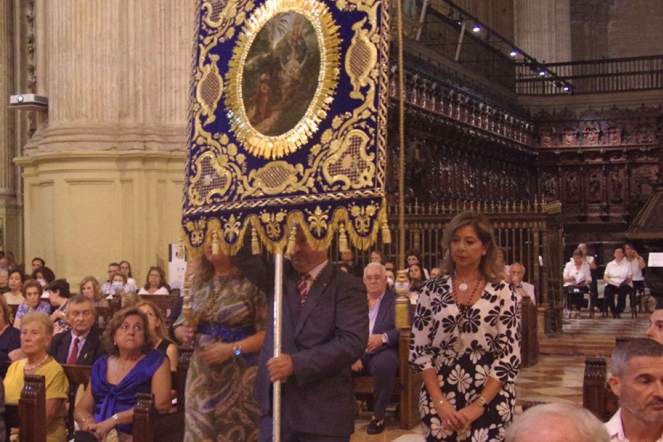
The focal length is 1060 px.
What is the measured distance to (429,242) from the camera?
45.3ft

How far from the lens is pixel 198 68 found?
5.24 m

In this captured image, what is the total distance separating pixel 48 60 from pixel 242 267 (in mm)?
9904

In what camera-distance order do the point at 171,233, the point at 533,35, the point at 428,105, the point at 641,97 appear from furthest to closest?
the point at 533,35, the point at 641,97, the point at 428,105, the point at 171,233

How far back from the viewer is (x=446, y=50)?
82.6ft

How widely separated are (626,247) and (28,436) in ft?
51.0

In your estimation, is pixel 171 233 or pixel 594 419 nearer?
pixel 594 419

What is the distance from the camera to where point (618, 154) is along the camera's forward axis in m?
27.0

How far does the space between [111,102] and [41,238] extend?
1.99 m

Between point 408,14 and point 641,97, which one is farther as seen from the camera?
point 641,97

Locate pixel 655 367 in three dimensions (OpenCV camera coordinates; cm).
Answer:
(96, 44, 323)

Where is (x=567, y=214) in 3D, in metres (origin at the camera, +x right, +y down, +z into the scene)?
(5.90, -0.16, 27.06)

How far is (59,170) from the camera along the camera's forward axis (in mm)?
12525

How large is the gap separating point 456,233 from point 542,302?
9.77 m

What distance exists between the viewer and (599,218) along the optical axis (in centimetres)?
2688

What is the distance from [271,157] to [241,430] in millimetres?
1345

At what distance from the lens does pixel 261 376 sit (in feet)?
15.2

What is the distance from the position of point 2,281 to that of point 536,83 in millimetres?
20626

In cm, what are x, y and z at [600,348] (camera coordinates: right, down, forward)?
(319, 151, 1285)

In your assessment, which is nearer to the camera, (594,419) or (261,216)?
(594,419)

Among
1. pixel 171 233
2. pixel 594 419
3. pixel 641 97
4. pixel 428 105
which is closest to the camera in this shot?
pixel 594 419

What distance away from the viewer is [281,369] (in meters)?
4.30

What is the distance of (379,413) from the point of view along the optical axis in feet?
27.4
